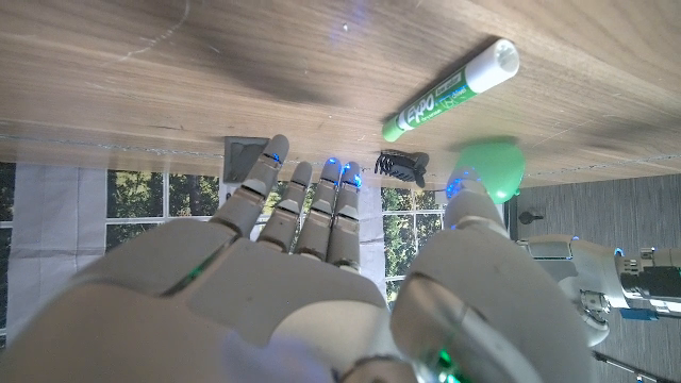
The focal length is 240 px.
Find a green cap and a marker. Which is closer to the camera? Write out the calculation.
Green cap: pixel (394, 131), depth ≈ 21.4 cm
Marker: pixel (493, 67), depth ≈ 12.3 cm
Compare the depths: 12.3 < 21.4
Closer to the camera: marker
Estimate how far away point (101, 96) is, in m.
0.19
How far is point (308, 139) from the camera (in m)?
0.29
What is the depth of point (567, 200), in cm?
155.6
